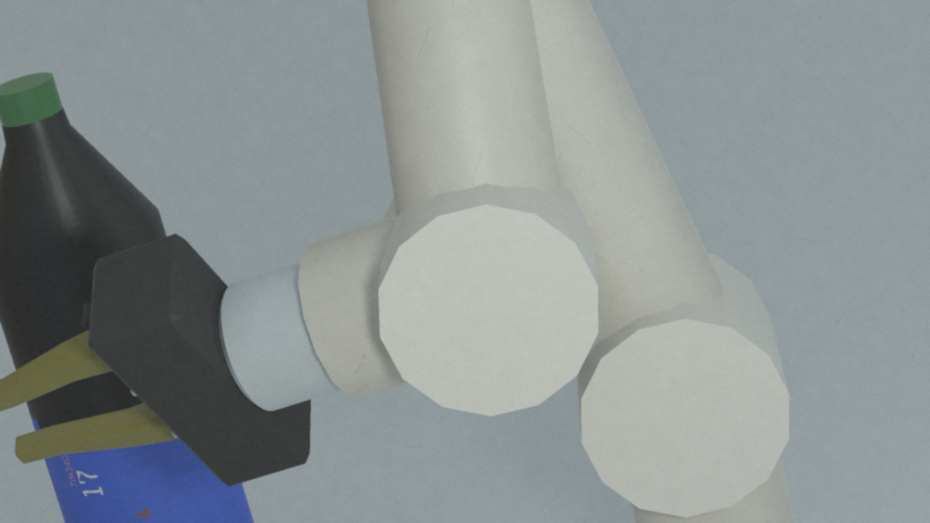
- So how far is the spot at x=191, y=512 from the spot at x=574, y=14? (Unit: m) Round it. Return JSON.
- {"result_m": 0.4}
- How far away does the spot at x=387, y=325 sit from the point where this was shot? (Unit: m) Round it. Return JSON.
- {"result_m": 1.3}
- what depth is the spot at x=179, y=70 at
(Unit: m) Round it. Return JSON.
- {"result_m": 2.9}
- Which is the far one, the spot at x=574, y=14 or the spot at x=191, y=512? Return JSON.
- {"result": "spot at x=191, y=512"}
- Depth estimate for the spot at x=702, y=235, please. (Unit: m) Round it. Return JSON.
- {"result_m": 2.1}
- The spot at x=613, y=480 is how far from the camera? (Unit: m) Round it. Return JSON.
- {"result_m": 1.4}
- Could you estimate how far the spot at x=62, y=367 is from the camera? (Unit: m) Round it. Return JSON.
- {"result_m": 1.4}
